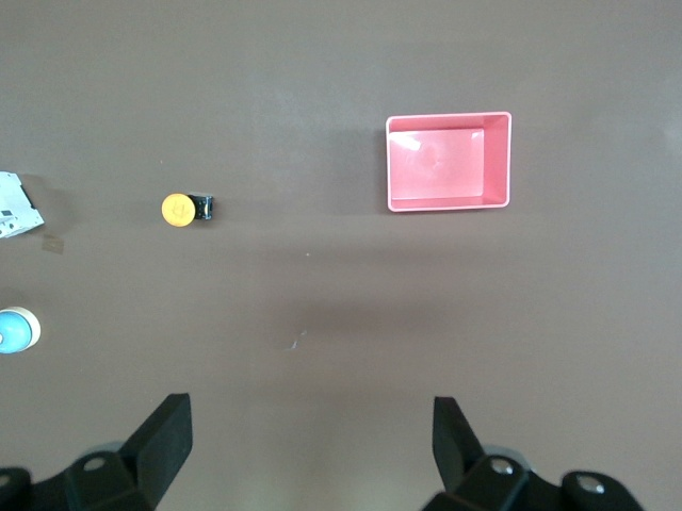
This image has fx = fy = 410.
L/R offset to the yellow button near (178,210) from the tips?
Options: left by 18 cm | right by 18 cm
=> left by 18 cm
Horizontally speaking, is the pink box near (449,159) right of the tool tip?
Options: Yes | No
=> Yes
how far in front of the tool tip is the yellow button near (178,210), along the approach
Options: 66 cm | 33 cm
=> 33 cm
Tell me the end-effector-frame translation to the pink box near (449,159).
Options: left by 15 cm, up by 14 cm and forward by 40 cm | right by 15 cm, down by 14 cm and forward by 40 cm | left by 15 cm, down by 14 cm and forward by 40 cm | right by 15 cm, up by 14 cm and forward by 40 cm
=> right by 15 cm, up by 14 cm and forward by 40 cm
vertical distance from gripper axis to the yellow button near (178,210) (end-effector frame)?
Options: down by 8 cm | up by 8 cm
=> up by 8 cm
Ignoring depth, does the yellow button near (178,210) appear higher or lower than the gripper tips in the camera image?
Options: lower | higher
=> higher
